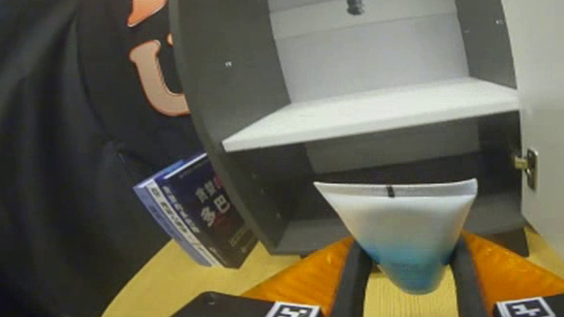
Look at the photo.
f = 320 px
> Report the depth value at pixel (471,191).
Around 8.8cm
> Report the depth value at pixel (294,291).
Around 10.4cm
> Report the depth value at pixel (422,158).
Around 63.8cm
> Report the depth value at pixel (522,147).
Around 32.4cm
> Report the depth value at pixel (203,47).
Around 41.7cm
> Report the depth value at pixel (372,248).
Around 12.0cm
